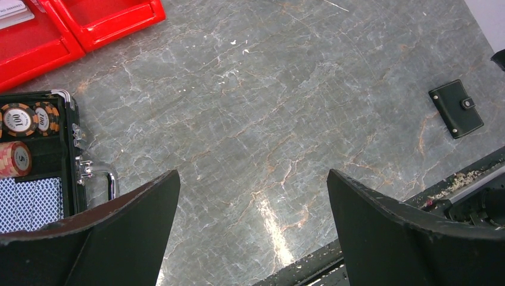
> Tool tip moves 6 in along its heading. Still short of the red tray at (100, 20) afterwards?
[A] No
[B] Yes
[B]
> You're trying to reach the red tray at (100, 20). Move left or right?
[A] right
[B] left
[B]
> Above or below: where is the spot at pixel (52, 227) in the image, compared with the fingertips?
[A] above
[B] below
[B]
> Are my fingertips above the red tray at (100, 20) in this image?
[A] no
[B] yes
[A]
